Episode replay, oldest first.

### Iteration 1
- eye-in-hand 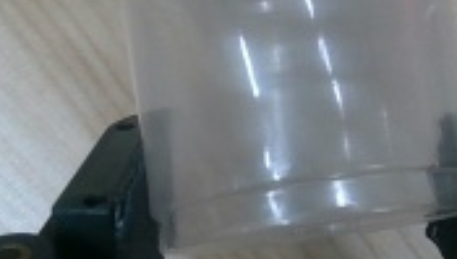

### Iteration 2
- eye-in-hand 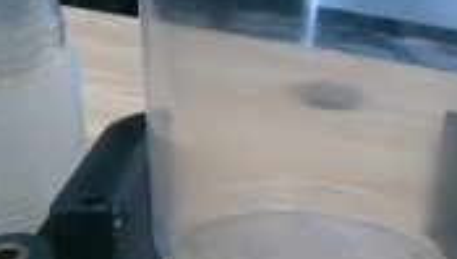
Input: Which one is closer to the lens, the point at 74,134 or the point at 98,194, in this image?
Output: point at 98,194
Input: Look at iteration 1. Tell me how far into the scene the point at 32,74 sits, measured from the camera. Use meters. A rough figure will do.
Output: 0.15
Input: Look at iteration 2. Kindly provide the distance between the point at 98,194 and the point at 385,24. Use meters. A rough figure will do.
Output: 0.05
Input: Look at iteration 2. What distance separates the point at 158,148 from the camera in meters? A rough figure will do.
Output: 0.09
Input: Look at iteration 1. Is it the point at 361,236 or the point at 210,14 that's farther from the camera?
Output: point at 361,236
